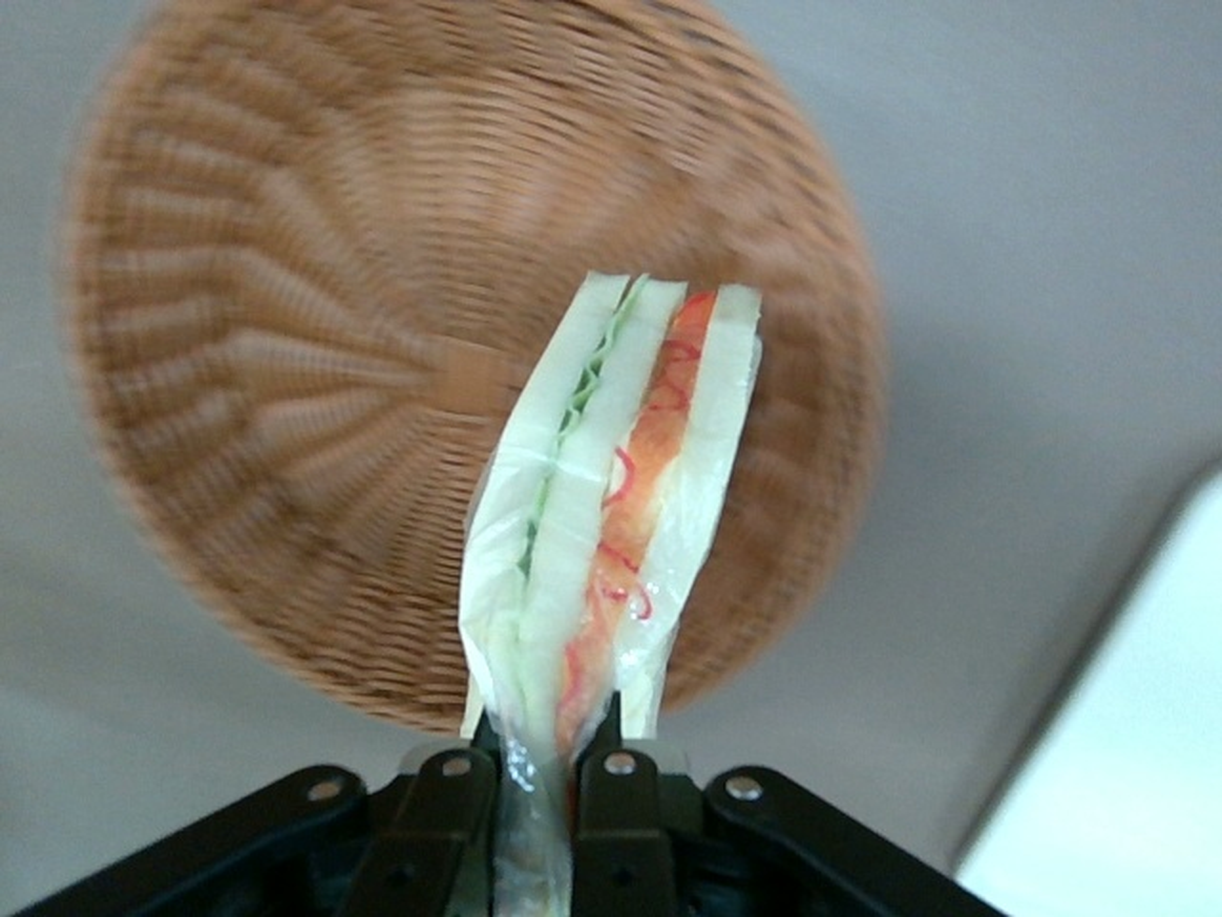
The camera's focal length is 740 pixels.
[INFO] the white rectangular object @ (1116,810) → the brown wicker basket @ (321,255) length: 426 mm
